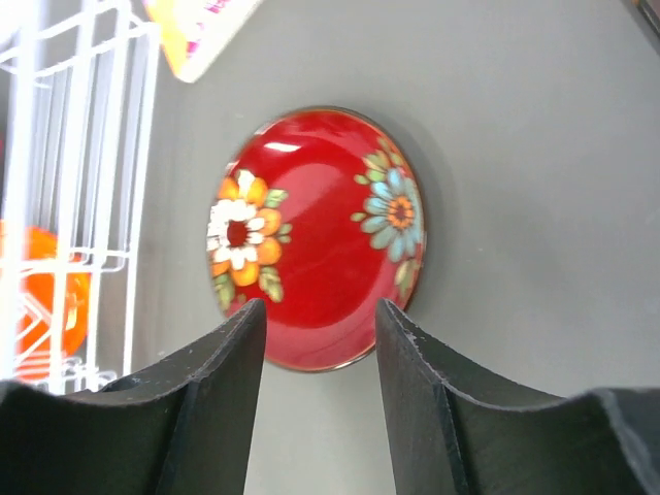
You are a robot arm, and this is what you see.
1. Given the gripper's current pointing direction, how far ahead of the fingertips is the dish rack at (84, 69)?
About 343 mm, forward only.
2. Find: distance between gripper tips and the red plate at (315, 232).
106 mm away.
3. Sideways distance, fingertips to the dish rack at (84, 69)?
Best guess: 258 mm left.
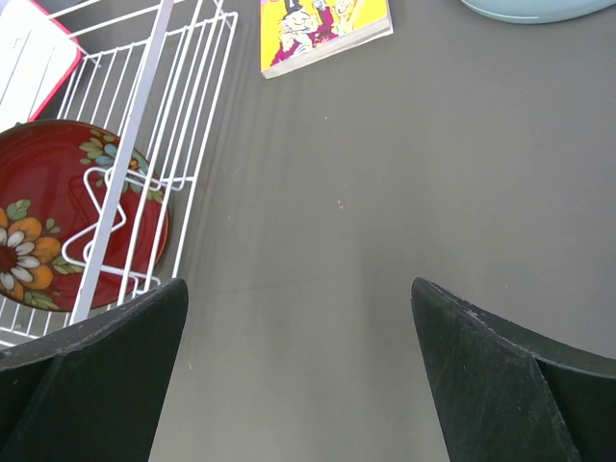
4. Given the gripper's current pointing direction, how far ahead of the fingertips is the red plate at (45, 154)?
About 163 mm, forward only.
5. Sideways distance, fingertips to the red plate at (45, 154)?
Best guess: 207 mm left.
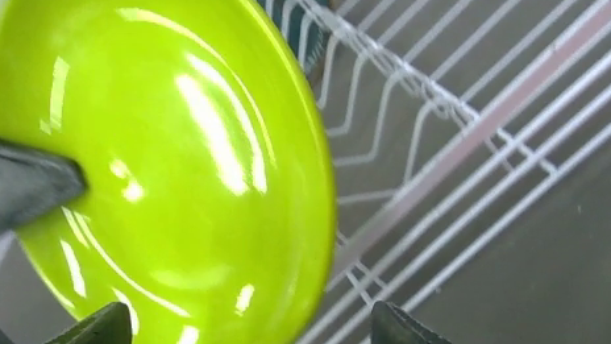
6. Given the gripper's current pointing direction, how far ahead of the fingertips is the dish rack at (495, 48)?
About 215 mm, forward only.
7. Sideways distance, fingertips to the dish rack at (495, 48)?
Best guess: 148 mm right.
